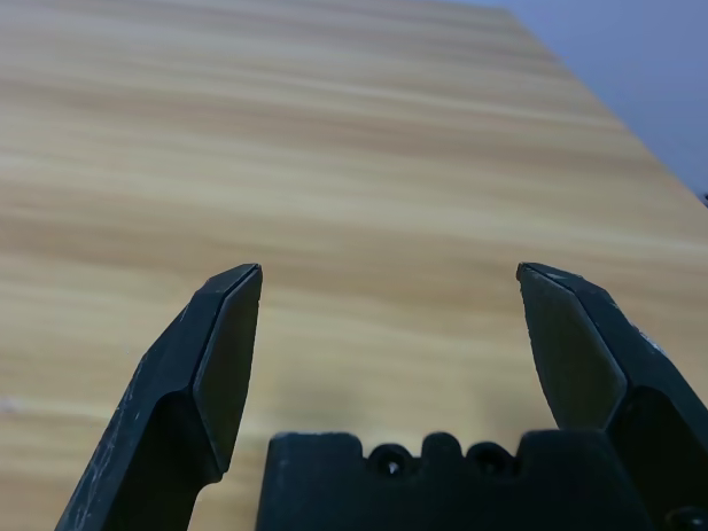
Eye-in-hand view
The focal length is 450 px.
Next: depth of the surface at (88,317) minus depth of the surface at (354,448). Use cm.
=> It's 13.7 centimeters deeper.
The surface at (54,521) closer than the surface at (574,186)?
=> yes
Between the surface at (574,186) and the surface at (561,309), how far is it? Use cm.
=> About 29.7 centimeters.
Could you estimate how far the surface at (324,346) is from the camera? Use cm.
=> Maybe 20.4 centimeters.
